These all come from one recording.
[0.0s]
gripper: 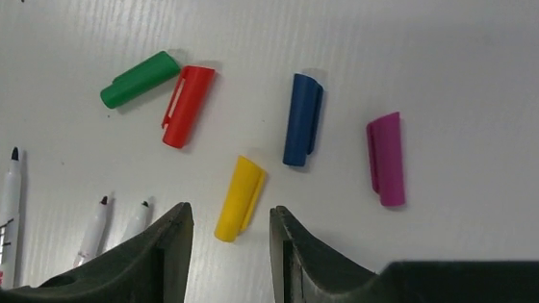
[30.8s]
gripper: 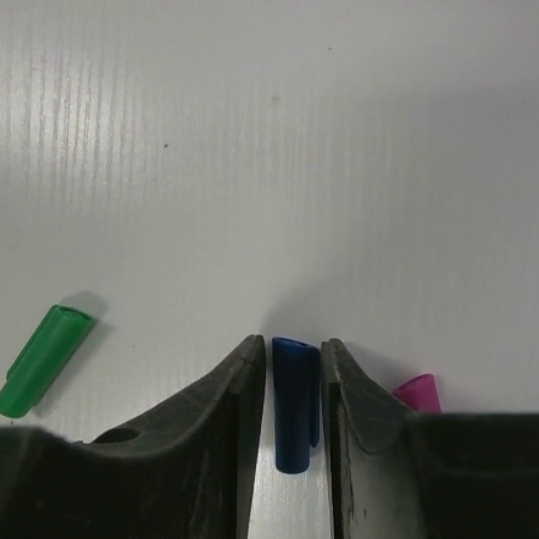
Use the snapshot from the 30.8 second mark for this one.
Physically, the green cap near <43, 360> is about 43 millimeters in length.
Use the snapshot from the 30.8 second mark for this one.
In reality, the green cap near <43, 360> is 14 millimeters wide.
